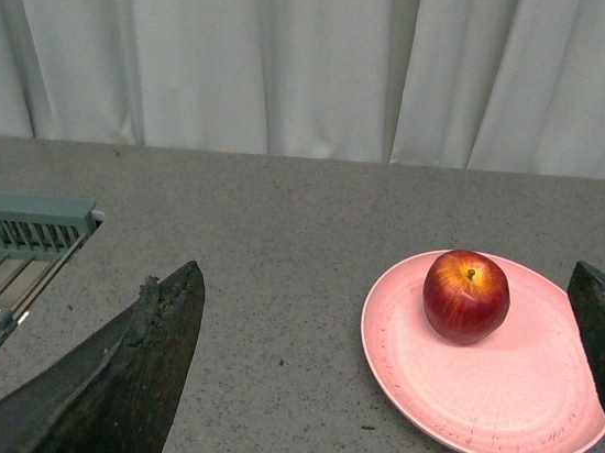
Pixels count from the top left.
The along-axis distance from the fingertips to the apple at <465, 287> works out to 0.214 m.
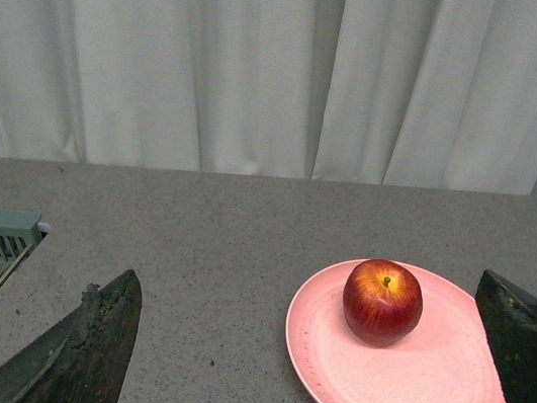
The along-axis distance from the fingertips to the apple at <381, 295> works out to 0.213 m.
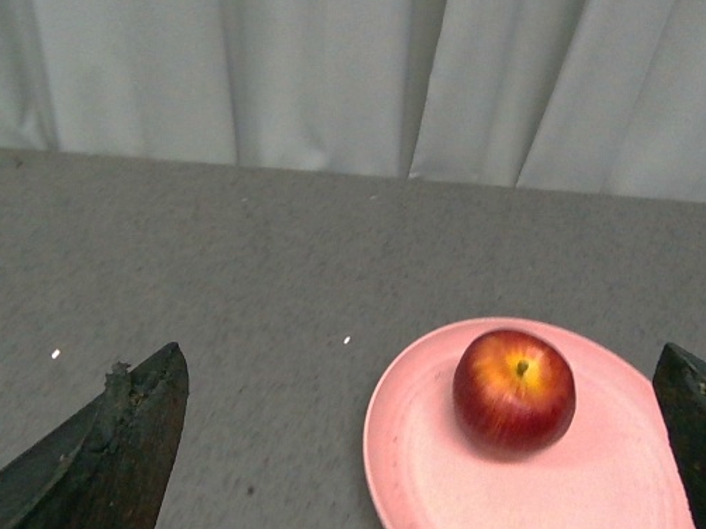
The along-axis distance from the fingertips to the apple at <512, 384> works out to 0.180 m.
